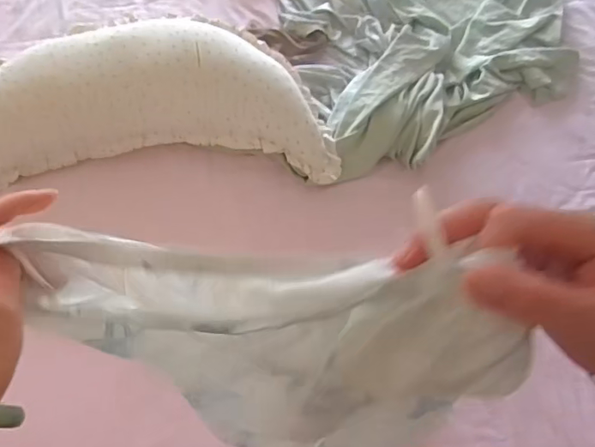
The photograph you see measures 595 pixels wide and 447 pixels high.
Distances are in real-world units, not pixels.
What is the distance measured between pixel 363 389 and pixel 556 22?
1176mm

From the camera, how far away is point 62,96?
96.1 centimetres

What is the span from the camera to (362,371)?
1.061 feet

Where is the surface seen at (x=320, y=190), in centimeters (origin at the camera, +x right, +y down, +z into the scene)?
(4.0, -6.4, 104.0)

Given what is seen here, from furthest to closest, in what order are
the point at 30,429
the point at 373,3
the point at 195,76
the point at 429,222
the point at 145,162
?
1. the point at 373,3
2. the point at 145,162
3. the point at 195,76
4. the point at 30,429
5. the point at 429,222

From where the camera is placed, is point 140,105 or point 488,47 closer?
point 140,105

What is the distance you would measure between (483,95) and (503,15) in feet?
0.839

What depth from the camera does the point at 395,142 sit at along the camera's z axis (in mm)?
1051

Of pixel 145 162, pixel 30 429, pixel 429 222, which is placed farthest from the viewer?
pixel 145 162

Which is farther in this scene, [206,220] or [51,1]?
[51,1]

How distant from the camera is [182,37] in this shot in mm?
968

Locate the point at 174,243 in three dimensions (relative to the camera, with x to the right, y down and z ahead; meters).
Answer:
(-0.255, 0.040, 1.035)

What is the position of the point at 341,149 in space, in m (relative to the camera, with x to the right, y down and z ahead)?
(0.081, -0.143, 1.032)

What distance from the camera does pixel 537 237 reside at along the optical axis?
24.9cm

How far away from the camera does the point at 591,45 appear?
4.167ft

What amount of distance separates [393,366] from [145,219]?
32.56 inches

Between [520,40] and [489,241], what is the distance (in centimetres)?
112.7

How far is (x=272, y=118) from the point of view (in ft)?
3.240

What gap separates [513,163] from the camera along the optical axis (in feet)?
3.570

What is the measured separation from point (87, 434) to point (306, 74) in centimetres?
83.5

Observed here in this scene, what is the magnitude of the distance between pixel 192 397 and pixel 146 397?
19.6 cm

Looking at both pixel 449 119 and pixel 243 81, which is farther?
pixel 449 119

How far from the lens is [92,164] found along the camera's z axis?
1.023 m
